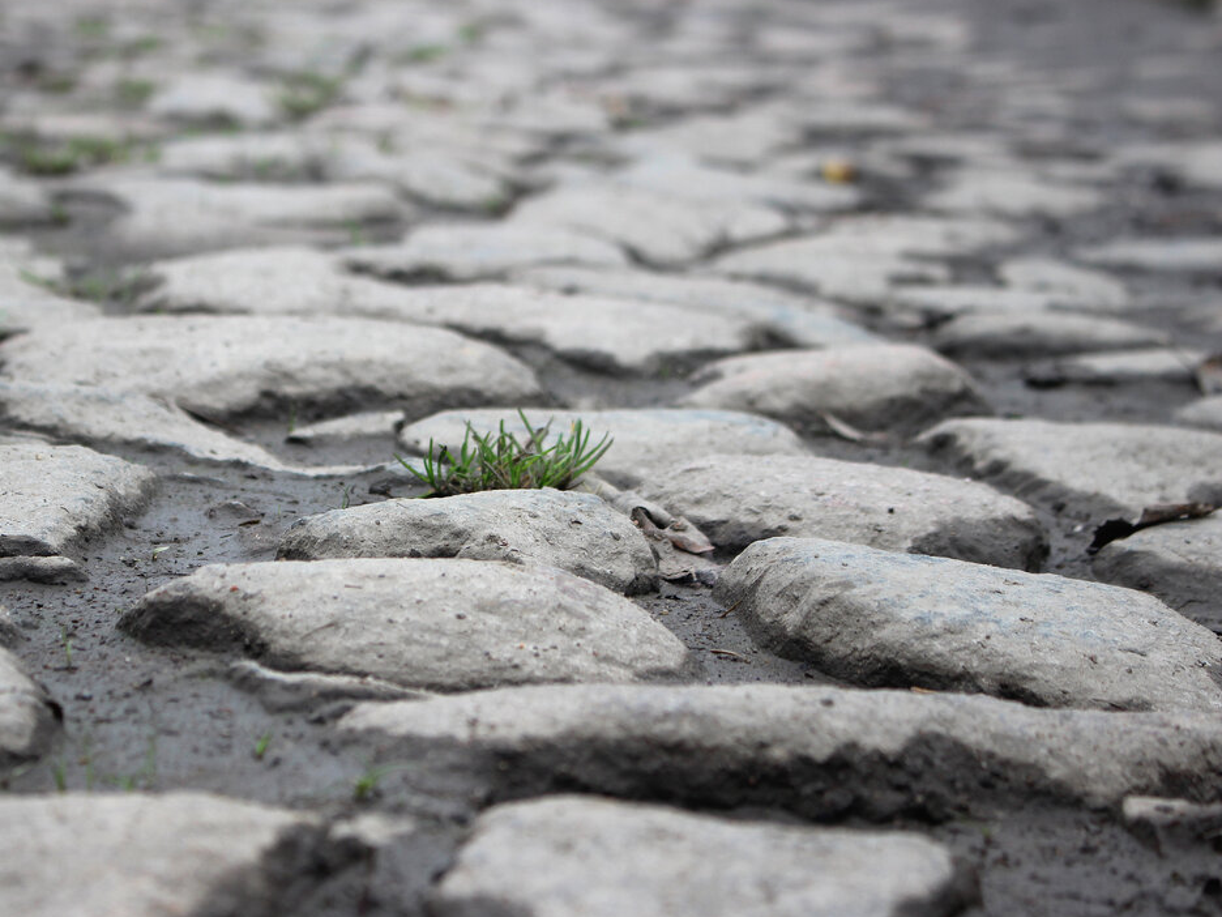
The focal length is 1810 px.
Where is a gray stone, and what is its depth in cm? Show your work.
Position in the image: (409, 619)
Edges: (136, 605), (682, 647)
Size in pixels = √((682 − 136)² + (647 − 605)²) = 548 px
Real size ≈ 20.3 cm
Depth = focal length × real size ÷ size in pixels = 1810 × 20.3 ÷ 548 = 67.0 cm
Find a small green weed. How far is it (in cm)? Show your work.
Position in the image: (509, 460)
Edges: (401, 465), (611, 446)
Size in pixels = √((611 − 401)² + (465 − 446)²) = 211 px
Real size ≈ 9.4 cm
Depth = focal length × real size ÷ size in pixels = 1810 × 9.4 ÷ 211 = 80.6 cm
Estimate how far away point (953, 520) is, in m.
0.788
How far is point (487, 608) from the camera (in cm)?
67.2
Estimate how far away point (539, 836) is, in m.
0.568
